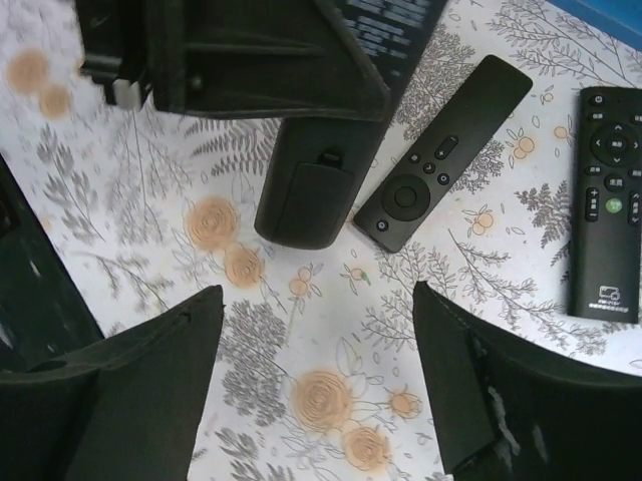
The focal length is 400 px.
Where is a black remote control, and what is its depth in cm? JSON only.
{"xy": [477, 109], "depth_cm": 26.3}
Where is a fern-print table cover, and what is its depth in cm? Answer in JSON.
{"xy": [143, 197], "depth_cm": 29.9}
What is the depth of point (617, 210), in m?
0.241
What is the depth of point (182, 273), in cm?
28.8
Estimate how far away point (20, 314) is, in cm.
30.3
